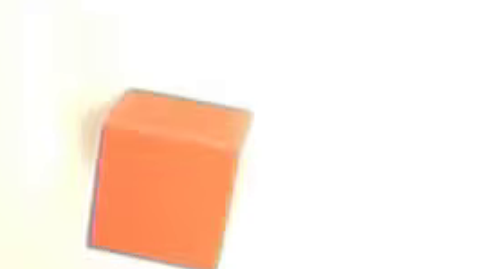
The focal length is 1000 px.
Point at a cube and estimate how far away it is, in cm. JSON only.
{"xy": [170, 148], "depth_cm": 14.9}
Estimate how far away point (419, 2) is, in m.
0.154
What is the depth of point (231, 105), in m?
0.167
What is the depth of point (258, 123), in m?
0.167
